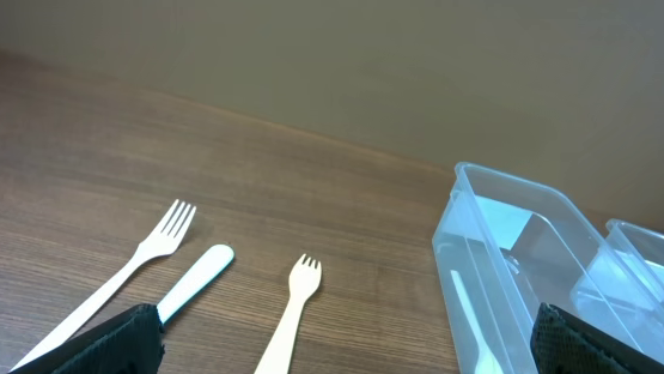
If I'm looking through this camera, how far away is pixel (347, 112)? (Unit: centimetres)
60.5
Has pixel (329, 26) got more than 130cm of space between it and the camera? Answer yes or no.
No
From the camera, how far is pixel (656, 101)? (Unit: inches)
22.2
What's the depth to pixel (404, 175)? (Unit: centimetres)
58.2
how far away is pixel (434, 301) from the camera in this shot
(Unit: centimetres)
36.6
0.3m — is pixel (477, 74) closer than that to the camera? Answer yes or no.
No
